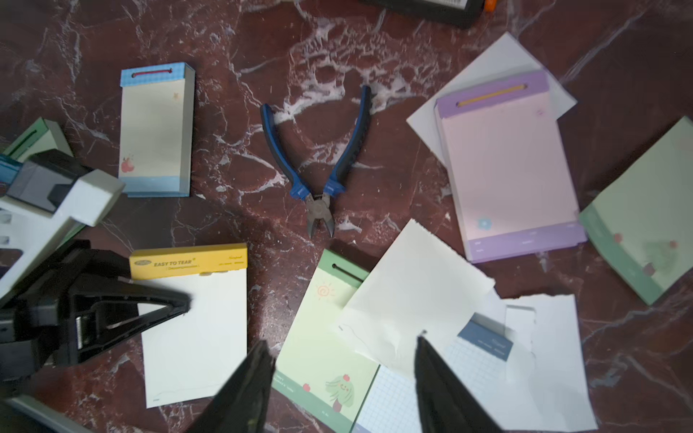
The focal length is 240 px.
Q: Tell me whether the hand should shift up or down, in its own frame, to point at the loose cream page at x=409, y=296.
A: down
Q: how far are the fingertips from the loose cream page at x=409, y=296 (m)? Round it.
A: 0.14
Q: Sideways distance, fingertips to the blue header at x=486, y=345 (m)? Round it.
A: 0.13 right
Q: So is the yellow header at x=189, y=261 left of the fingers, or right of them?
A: left
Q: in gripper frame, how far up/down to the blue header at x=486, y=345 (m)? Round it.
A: 0.10 down
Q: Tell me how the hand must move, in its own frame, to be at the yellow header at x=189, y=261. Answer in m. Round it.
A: 0.14 left, then 0.05 down, then 0.11 forward
